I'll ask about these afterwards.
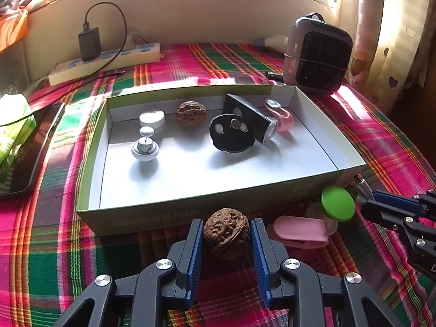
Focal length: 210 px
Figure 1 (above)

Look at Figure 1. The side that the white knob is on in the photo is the left.
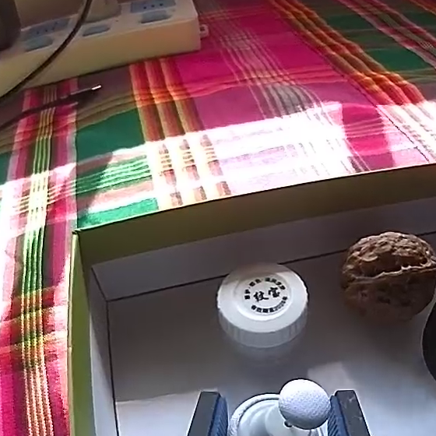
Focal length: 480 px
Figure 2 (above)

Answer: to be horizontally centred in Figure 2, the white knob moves left.
